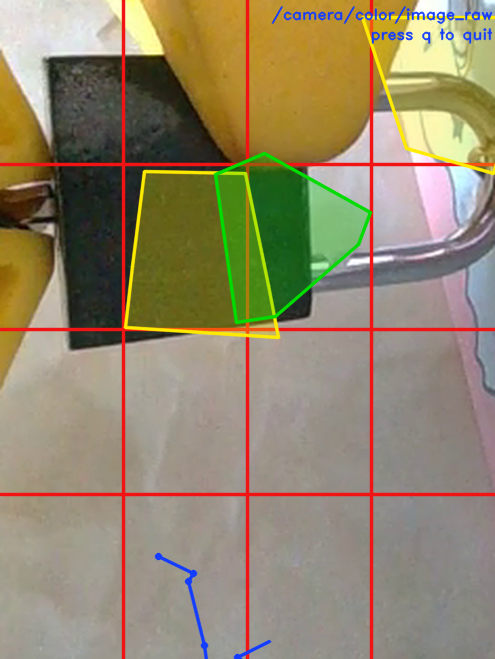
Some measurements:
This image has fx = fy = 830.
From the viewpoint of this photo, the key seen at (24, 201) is 8.5 centimetres away.
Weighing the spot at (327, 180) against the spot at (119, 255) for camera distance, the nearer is the spot at (119, 255).
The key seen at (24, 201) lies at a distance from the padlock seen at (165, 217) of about 1.5 centimetres.
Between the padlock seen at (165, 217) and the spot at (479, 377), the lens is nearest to the padlock seen at (165, 217).
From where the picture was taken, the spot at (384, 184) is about 15.7 centimetres away.
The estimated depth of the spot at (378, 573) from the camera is 12.4 centimetres.
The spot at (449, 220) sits 14.1 centimetres from the camera.
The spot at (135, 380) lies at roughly 13.5 centimetres from the camera.
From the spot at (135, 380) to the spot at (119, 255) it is 4.7 centimetres.
